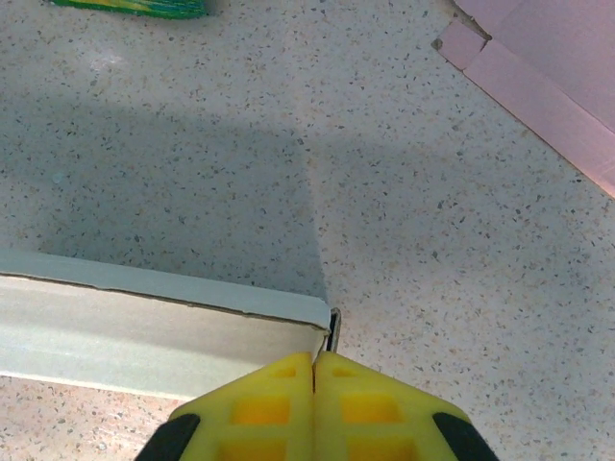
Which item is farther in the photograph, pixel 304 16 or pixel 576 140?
pixel 304 16

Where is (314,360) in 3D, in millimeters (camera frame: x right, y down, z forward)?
(1, 29, 86)

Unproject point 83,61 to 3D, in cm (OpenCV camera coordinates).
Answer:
(-16.1, -12.3, 26.5)

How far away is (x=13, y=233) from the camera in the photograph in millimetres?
248

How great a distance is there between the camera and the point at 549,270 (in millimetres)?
225

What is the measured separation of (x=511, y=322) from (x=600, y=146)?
0.403ft

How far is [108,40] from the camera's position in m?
0.27

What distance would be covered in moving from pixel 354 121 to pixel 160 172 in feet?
0.43

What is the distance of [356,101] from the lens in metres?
0.25

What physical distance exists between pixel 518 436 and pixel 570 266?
4.10 inches

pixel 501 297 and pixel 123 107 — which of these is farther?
pixel 123 107

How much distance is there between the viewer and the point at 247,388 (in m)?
0.07

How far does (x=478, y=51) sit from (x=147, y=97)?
0.737 feet

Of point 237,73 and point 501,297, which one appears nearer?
point 501,297

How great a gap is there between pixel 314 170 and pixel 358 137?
0.04 metres

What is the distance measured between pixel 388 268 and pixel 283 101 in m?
0.13

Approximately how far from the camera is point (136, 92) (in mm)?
259

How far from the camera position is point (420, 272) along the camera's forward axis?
22.9 cm

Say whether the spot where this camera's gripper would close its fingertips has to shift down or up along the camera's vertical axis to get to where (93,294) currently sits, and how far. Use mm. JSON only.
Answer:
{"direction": "up", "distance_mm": 19}

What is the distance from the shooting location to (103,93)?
26.0 cm

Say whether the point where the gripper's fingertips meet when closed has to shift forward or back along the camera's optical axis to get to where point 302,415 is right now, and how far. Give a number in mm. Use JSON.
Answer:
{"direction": "back", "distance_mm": 30}

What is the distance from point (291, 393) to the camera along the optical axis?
0.232 ft

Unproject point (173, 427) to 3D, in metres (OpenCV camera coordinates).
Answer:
(-0.022, 0.031, 0.060)

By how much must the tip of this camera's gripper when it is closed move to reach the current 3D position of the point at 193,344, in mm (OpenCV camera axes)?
(-31, -6, 3)

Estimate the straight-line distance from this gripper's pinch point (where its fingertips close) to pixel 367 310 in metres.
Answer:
0.14
